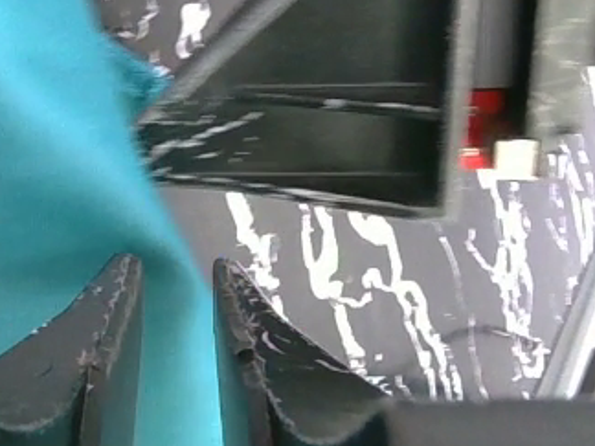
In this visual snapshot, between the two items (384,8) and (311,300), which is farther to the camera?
(311,300)

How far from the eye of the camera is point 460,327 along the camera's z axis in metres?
0.39

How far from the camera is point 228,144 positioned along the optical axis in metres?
0.17

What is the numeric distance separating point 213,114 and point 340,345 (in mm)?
149

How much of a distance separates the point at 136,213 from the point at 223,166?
2.8cm

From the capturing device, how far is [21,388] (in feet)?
0.26

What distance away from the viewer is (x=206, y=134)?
0.551 feet

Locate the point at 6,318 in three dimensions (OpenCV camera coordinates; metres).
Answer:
(-0.065, 0.022, 0.154)

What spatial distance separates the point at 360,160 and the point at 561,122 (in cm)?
4.2

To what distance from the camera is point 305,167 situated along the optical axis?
170 millimetres

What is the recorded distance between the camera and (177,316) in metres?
0.16

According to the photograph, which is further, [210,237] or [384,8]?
[210,237]

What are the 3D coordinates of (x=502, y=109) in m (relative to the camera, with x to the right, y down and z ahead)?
(0.044, -0.025, 0.164)

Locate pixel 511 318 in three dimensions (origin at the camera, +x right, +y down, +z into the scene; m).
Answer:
(0.123, 0.055, 0.443)

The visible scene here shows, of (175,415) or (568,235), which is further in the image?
(568,235)

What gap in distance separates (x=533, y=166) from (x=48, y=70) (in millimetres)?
106

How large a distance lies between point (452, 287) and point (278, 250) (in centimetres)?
14.8

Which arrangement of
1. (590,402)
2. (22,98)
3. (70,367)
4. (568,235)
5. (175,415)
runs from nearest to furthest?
(590,402), (70,367), (22,98), (175,415), (568,235)

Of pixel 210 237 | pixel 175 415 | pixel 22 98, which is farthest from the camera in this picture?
pixel 210 237

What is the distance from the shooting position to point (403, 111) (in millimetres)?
159

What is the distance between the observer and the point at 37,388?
7.9 centimetres

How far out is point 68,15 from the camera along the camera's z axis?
157mm

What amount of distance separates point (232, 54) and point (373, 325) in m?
0.18
